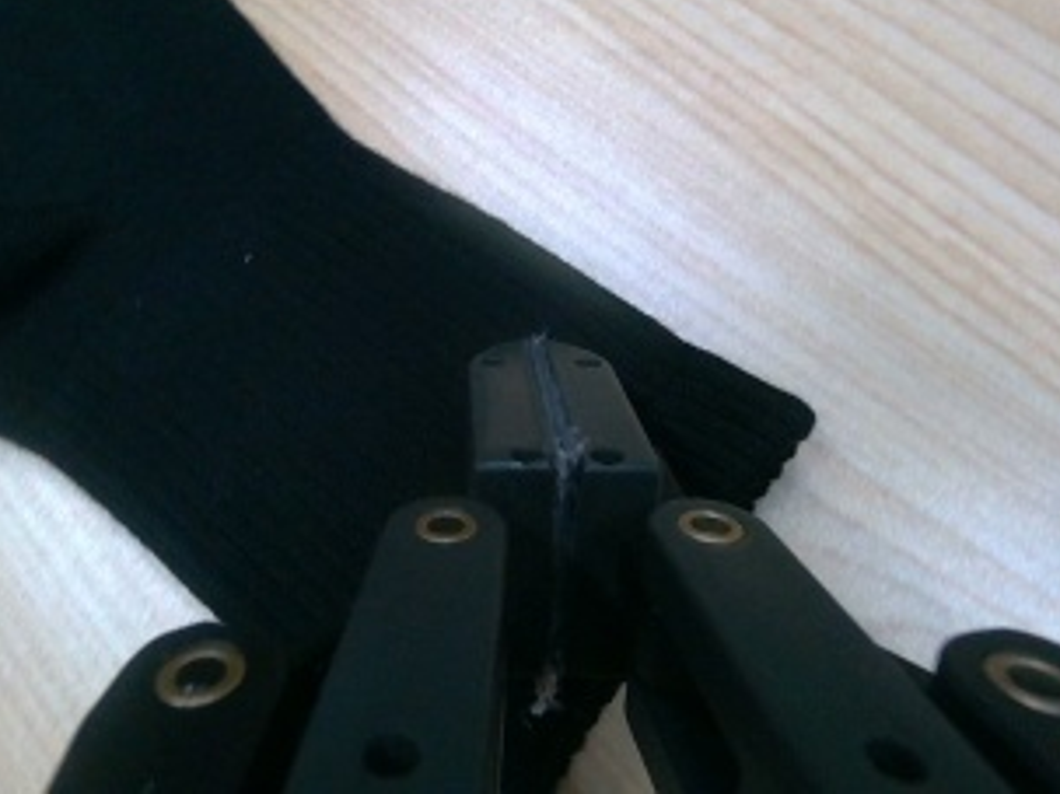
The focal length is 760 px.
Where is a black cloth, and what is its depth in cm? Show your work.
Location: (141, 274)
Edges: (82, 484), (337, 134)
Span in the image = sqrt((337 - 82)^2 + (484 - 134)^2) = 433 px
Physical span: about 7.2 cm
Distance = focal length * physical span / span in the image = 760 * 7.2 / 433 = 12.6 cm
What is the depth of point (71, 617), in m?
0.113
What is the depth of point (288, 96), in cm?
14.4
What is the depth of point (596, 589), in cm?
7.8
